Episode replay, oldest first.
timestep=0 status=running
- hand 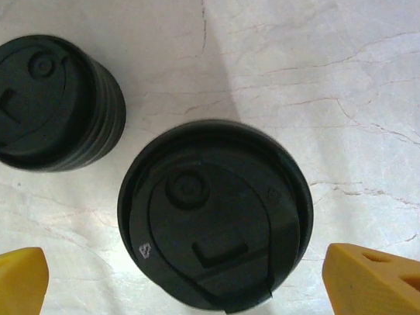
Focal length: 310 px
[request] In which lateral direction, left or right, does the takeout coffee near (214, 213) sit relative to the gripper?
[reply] right
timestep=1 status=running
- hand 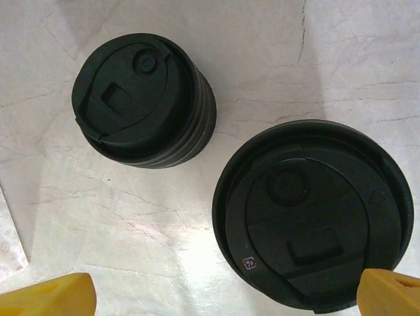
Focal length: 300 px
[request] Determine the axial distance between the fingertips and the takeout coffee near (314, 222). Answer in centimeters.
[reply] approx. 4.6 centimetres
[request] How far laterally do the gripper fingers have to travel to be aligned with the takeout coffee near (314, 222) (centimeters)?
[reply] right by 4.2 centimetres
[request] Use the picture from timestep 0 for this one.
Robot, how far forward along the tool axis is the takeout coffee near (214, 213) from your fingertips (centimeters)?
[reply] approx. 3.4 centimetres
